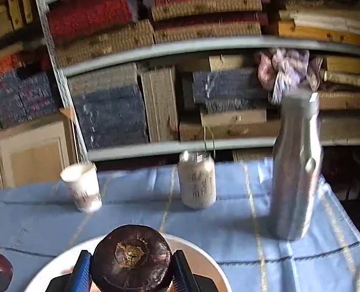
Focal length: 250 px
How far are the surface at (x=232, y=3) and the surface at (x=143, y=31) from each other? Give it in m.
0.462 metres
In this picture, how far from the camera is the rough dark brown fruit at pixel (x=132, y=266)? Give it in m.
0.100 metres
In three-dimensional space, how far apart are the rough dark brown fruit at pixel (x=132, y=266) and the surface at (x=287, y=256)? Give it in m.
0.282 metres
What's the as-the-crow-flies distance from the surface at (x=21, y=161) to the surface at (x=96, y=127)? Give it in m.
0.523 metres
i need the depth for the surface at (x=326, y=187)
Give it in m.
0.411 metres
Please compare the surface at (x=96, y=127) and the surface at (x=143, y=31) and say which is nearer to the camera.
the surface at (x=143, y=31)
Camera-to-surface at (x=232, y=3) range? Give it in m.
1.023 metres
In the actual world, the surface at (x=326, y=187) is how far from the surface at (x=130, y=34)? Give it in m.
1.085 metres
